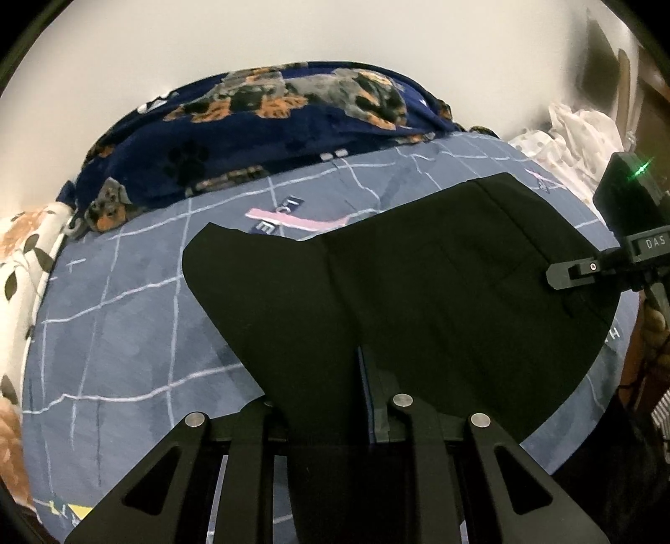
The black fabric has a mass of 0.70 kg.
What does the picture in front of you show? A black cloth is stretched between my gripper in the foreground and another gripper on the right, over a bed with a blue line-patterned sheet and a bunched navy dog-print blanket near a pale wall.
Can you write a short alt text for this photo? Two grippers hold a piece of black fabric above a bed with a blue patterned sheet.
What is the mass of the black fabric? The black fabric has a mass of 0.70 kg.
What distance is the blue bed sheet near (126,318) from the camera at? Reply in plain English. Approximately 203 mm.
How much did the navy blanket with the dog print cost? I can't tell its price.
